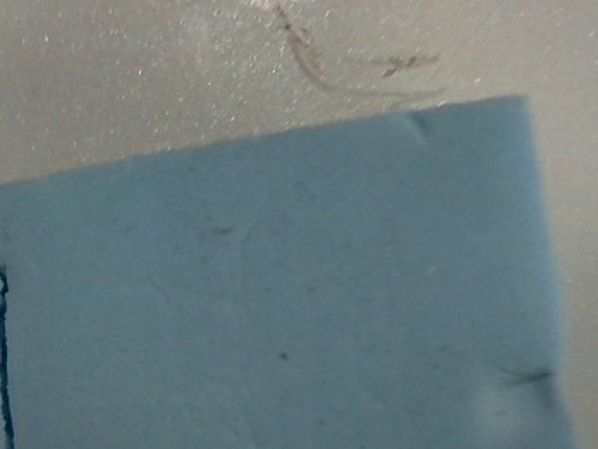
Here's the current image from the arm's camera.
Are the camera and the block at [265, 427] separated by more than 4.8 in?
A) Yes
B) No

B) No

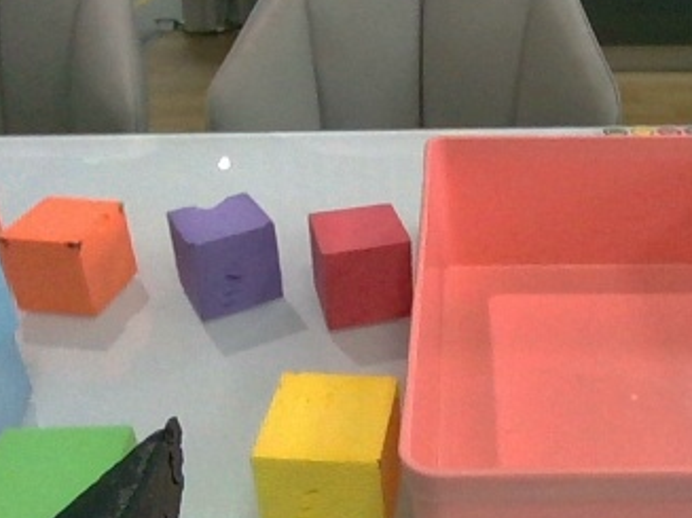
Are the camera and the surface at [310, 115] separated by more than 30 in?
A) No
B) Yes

B) Yes

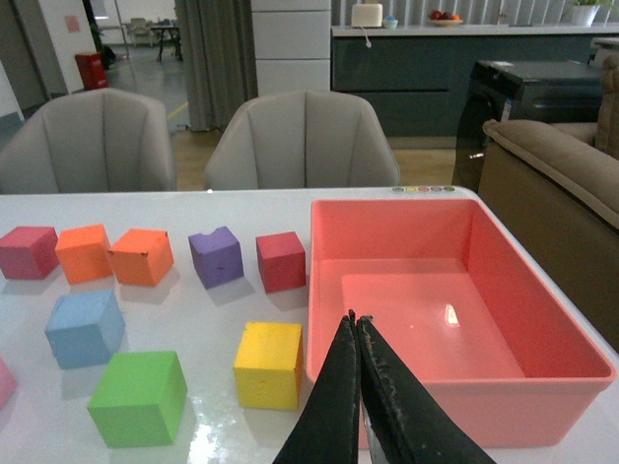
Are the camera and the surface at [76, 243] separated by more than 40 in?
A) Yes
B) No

B) No

